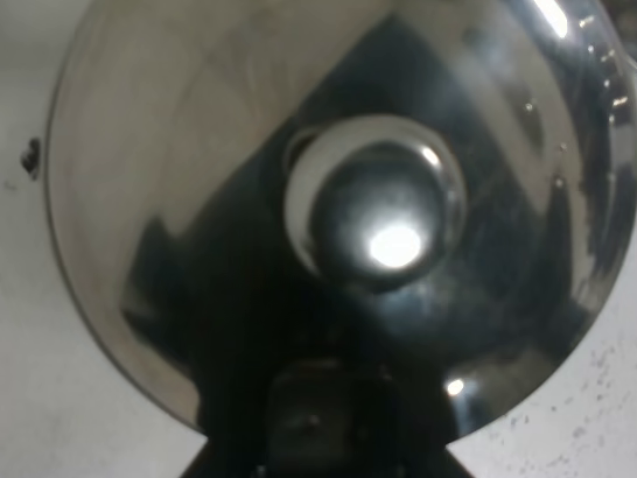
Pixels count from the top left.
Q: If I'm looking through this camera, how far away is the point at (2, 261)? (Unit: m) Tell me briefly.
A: 0.173 m, roughly.
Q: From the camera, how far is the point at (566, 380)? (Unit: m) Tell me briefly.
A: Its depth is about 0.178 m.
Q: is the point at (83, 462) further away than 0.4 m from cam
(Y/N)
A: N.
